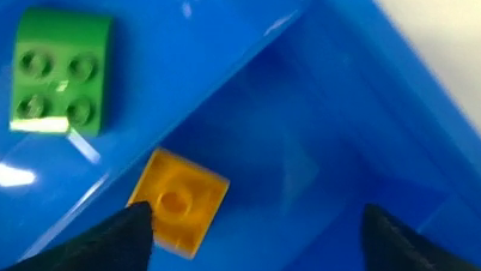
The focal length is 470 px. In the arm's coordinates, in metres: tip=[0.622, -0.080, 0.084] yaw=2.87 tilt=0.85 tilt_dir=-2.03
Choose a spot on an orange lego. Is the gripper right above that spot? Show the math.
Orange lego: at (178, 200)
Going straight down, the gripper lands at: (233, 191)
Offset right in the image ≈ -0.024 m
Offset up in the image ≈ 0.001 m
Image right, in the arm's axes = (cos(yaw), sin(yaw)) = (cos(2.87), sin(2.87)) = (-0.963, 0.268)
Image up, in the arm's axes = (-sin(yaw), cos(yaw)) = (-0.268, -0.963)
Move = offset right · image right + offset up · image up = -0.024 · (-0.963, 0.268) + 0.001 · (-0.268, -0.963) = (0.023, -0.007) m
Target = tip + move = (0.622, -0.080) + (0.023, -0.007) = (0.645, -0.087) m
Distance to move = √(0.023² + (-0.007)²) = 0.024 m
Lined up (within 0.02 m)? 0.024 ≥ 0.02, so no
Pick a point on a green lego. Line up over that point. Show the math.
Green lego: at (62, 70)
Going straight down, the gripper lands at: (233, 191)
Offset right in the image ≈ -0.065 m
Offset up in the image ≈ 0.049 m
Image right, in the arm's axes = (cos(yaw), sin(yaw)) = (cos(2.87), sin(2.87)) = (-0.963, 0.268)
Image up, in the arm's axes = (-sin(yaw), cos(yaw)) = (-0.268, -0.963)
Move = offset right · image right + offset up · image up = -0.065 · (-0.963, 0.268) + 0.049 · (-0.268, -0.963) = (0.049, -0.065) m
Target = tip + move = (0.622, -0.080) + (0.049, -0.065) = (0.671, -0.145) m
Distance to move = √(0.049² + (-0.065)²) = 0.081 m
Lined up to begin with (within 0.02 m)? 0.081 ≥ 0.02, so no
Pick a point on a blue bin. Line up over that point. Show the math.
Blue bin: at (274, 4)
Going straight down, the gripper lands at: (233, 191)
Offset right in the image ≈ 0.010 m
Offset up in the image ≈ 0.071 m
Image right, in the arm's axes = (cos(yaw), sin(yaw)) = (cos(2.87), sin(2.87)) = (-0.963, 0.268)
Image up, in the arm's axes = (-sin(yaw), cos(yaw)) = (-0.268, -0.963)
Move = offset right · image right + offset up · image up = 0.010 · (-0.963, 0.268) + 0.071 · (-0.268, -0.963) = (-0.029, -0.066) m
Target = tip + move = (0.622, -0.080) + (-0.029, -0.066) = (0.593, -0.146) m
Distance to move = √((-0.029)² + (-0.066)²) = 0.072 m
Lined up to begin with (within 0.02 m)? 0.072 ≥ 0.02, so no
